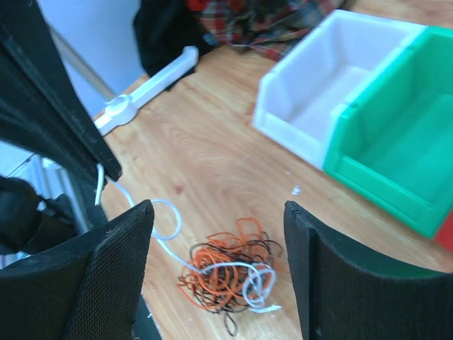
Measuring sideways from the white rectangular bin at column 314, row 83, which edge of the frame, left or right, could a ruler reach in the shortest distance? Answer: right
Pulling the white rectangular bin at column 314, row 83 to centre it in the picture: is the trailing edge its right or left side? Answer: right
